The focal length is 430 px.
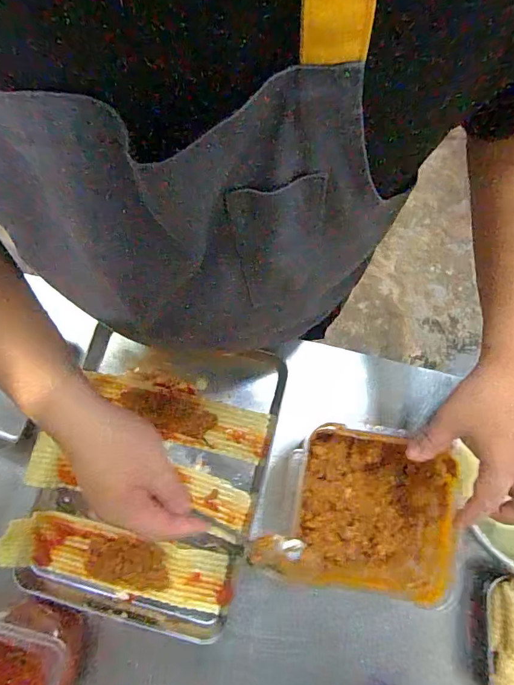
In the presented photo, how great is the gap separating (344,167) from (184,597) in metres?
0.587

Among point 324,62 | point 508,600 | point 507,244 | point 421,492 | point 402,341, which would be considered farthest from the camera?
point 402,341

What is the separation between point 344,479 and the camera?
541 millimetres

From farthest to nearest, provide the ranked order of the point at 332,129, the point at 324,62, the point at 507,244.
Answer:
the point at 507,244, the point at 332,129, the point at 324,62

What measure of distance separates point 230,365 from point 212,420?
89 mm

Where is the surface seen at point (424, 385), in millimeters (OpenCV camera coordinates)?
(259, 66, 669)

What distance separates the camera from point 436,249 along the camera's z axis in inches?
60.26

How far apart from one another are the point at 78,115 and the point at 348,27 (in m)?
0.132

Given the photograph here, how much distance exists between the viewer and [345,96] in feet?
0.669

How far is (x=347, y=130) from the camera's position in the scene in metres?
0.222

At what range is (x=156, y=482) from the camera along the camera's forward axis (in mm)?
351

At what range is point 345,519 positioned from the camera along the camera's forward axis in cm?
52.6

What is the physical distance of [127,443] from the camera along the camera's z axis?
0.347 m

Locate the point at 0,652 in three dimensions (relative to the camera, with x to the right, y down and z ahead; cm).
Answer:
(-32.1, 38.9, 53.6)

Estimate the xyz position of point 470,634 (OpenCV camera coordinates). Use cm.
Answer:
(30.3, 41.5, 61.9)

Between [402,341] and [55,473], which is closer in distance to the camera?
[55,473]

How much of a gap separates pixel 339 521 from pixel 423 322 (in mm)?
1089

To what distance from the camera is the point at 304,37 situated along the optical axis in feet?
0.589

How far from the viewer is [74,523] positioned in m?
0.616

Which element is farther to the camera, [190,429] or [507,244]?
[190,429]

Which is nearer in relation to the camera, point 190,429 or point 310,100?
point 310,100

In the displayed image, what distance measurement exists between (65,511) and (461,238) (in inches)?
58.68

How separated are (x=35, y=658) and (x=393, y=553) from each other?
474 millimetres
